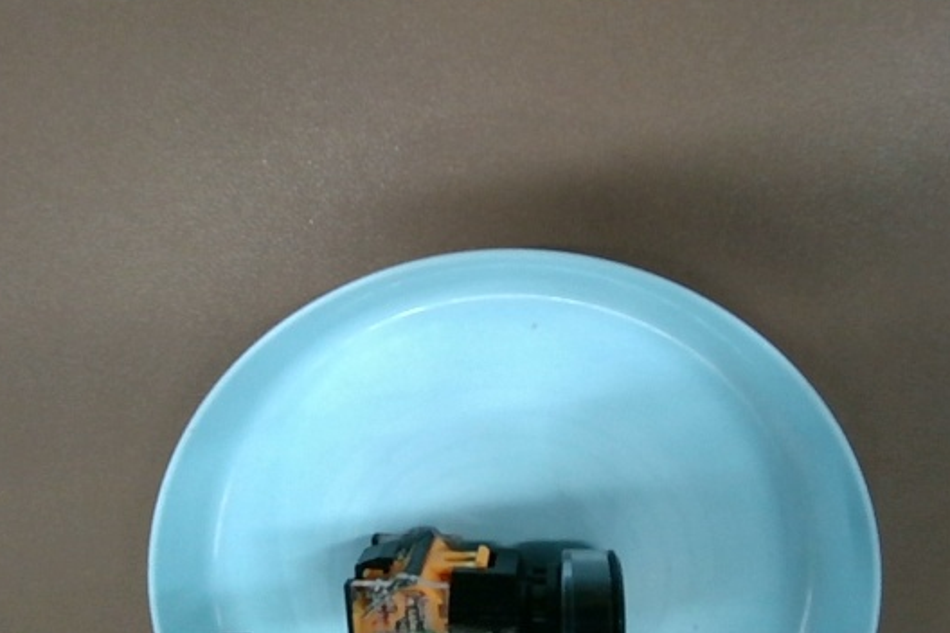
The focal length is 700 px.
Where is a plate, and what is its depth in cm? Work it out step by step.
Location: (504, 394)
Opposite edges: (152, 543), (877, 543)
Size in the image = 877 − 152 = 725 px
Real size ≈ 17.9 cm
Distance from the camera = focal length × real size ÷ size in the image = 700 × 17.9 ÷ 725 = 17.3 cm
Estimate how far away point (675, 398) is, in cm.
17.5
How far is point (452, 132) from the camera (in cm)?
16.6
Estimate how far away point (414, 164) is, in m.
0.168
